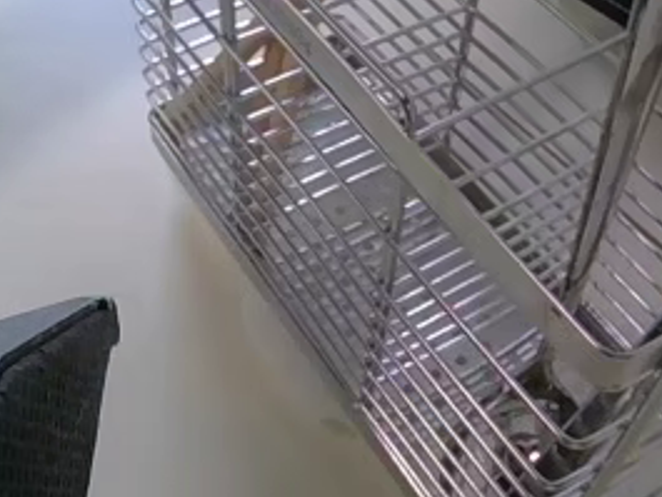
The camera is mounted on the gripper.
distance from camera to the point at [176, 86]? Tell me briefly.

Maybe 0.326 meters.

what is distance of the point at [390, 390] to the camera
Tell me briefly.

Somewhere near 0.288 meters.

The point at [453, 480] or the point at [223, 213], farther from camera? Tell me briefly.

The point at [223, 213], I'd say.

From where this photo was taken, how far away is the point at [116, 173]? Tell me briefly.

Roughly 0.360 meters.

